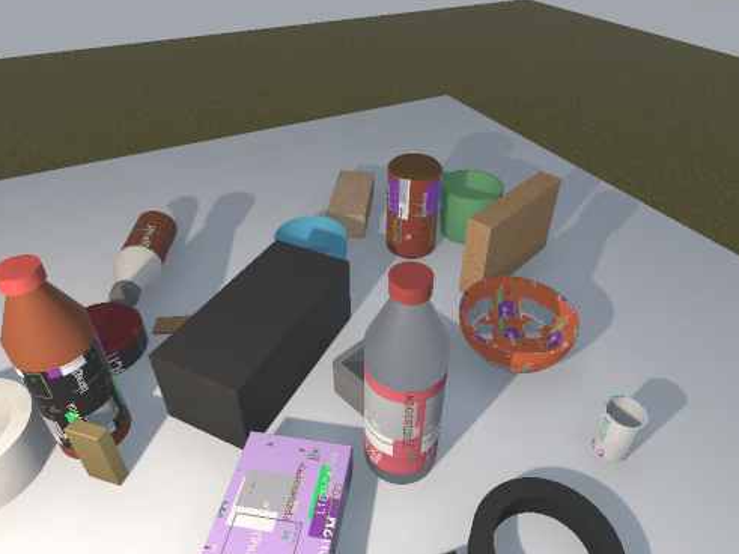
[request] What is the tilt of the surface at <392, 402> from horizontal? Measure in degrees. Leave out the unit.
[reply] 90
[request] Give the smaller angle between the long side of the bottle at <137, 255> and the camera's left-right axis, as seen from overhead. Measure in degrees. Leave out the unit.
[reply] 87
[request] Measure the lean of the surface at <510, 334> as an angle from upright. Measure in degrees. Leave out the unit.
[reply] 90
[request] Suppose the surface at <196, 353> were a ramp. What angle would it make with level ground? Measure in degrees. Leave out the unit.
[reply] 0
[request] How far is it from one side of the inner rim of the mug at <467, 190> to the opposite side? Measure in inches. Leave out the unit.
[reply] 3
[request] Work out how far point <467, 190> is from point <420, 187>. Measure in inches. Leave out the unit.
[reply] 6
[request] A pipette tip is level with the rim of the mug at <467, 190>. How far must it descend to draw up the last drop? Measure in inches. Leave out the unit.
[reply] 3
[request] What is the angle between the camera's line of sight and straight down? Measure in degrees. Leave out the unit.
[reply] 51
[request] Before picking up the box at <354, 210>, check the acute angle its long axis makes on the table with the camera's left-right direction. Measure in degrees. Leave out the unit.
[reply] 84
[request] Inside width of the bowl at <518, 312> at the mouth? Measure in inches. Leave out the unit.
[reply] 4
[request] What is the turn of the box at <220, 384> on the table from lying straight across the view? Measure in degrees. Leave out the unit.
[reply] 64
